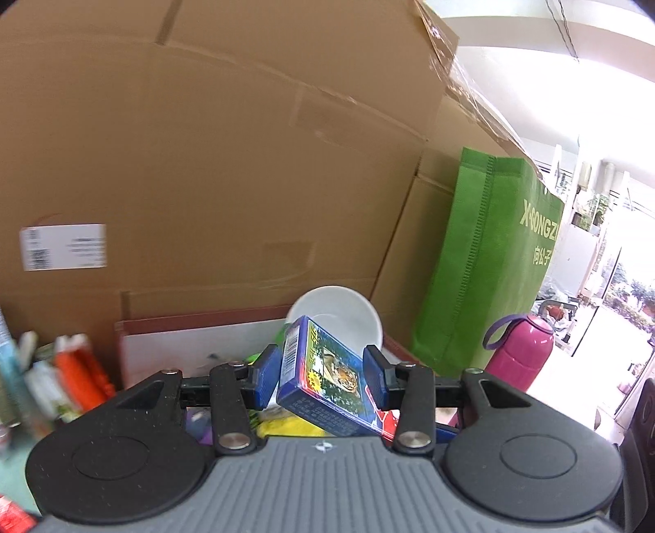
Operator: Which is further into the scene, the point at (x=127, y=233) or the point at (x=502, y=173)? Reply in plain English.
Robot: The point at (x=502, y=173) is further away.
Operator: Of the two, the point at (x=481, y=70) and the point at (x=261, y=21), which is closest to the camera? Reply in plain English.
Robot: The point at (x=261, y=21), I think.
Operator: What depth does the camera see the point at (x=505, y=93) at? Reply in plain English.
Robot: Around 1.565m.
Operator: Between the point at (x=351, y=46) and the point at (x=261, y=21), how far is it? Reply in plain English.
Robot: My estimate is 0.094m.
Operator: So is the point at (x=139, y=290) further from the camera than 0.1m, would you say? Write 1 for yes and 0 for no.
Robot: 1
